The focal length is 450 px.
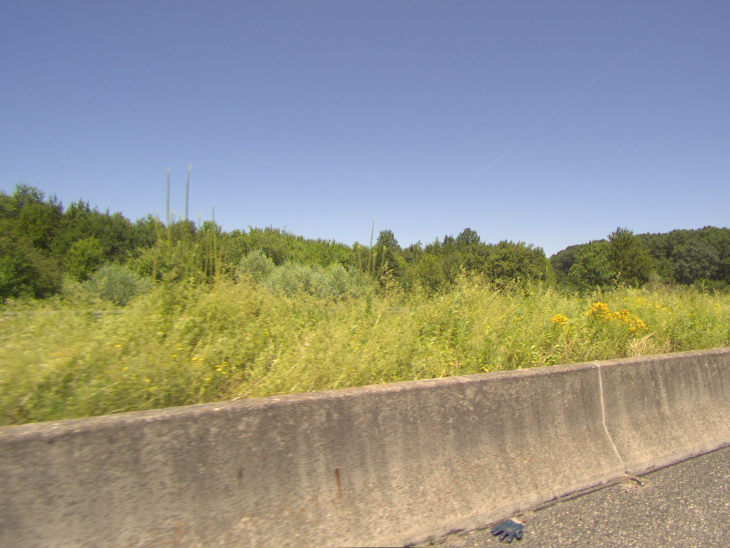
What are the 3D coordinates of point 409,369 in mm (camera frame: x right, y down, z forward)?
(364, 745, 3642)

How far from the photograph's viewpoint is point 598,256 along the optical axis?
209 feet

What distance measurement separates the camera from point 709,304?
6550 mm

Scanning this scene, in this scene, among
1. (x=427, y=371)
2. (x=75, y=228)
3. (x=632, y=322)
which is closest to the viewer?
(x=427, y=371)

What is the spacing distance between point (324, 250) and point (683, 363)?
50384 millimetres

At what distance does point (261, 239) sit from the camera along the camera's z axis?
135ft

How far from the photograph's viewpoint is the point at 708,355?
4.41 meters

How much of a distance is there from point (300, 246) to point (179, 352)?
166ft

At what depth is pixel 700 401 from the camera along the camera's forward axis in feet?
14.0

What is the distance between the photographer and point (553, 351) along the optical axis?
4.24m

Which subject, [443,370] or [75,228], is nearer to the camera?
[443,370]

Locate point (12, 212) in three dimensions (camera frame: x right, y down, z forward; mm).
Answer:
(-38211, -6377, 50921)

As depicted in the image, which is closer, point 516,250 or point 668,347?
point 668,347

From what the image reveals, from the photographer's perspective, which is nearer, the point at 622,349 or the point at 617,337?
the point at 617,337

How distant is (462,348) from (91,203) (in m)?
62.8

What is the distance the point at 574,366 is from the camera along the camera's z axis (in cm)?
347

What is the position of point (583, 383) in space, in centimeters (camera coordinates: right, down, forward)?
(173, 83, 345)

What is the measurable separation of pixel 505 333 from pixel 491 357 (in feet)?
1.55

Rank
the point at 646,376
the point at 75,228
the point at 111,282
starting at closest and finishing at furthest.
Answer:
the point at 646,376 → the point at 111,282 → the point at 75,228

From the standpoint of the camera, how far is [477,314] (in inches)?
171

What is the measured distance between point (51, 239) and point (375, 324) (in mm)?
57919

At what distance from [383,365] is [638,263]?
242 ft

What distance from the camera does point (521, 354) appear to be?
144 inches
